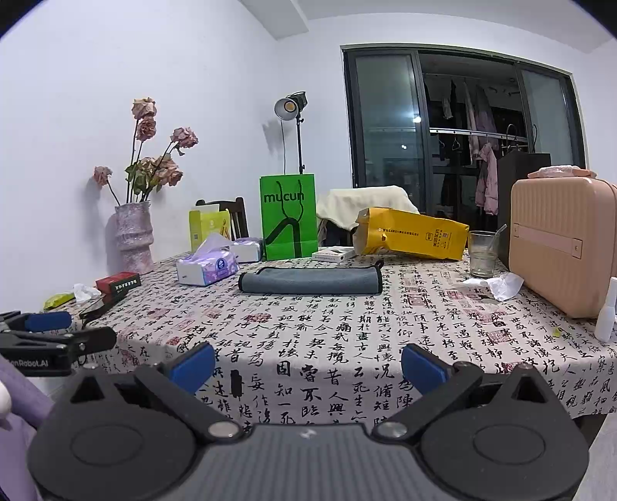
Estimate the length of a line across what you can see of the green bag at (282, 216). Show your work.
True size ≈ 17.2 cm
Opposite edges: (262, 218), (315, 215)
Apparent size = sqrt((315 - 262)^2 + (218 - 215)^2) = 53 px
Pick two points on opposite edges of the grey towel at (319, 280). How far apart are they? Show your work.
True size ≈ 29.4 cm
Opposite edges: (238, 285), (381, 277)
Apparent size = sqrt((381 - 238)^2 + (285 - 277)^2) = 143 px
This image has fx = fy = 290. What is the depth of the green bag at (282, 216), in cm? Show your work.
Depth = focal length * true size / apparent size = 290 * 17.2 / 53 = 94.1 cm
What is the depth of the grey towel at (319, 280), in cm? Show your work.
Depth = focal length * true size / apparent size = 290 * 29.4 / 143 = 59.6 cm
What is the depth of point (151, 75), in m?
0.85
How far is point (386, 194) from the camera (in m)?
1.69
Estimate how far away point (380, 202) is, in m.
1.69
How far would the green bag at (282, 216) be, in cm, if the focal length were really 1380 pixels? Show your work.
Depth = focal length * true size / apparent size = 1380 * 17.2 / 53 = 447.8 cm
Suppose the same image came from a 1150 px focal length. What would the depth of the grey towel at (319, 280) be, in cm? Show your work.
Depth = focal length * true size / apparent size = 1150 * 29.4 / 143 = 236.4 cm
